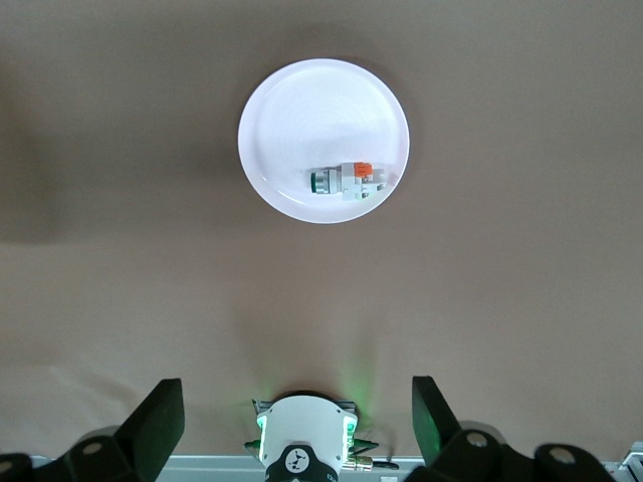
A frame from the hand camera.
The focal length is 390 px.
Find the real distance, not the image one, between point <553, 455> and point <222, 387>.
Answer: Straight line: 680 millimetres.
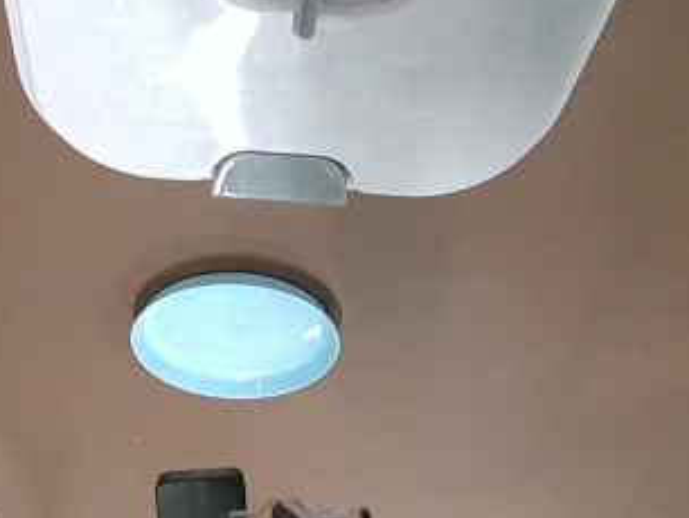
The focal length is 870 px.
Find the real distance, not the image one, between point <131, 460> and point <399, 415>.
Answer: Straight line: 325 millimetres.
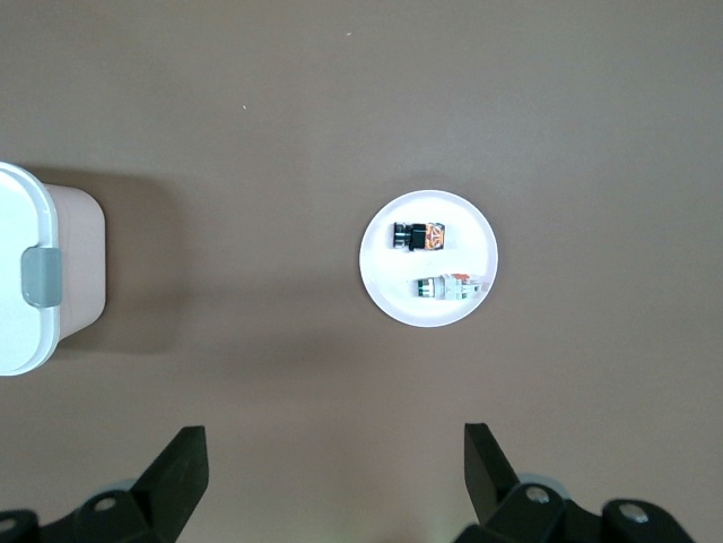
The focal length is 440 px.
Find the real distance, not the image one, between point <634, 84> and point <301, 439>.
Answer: Straight line: 667 millimetres.
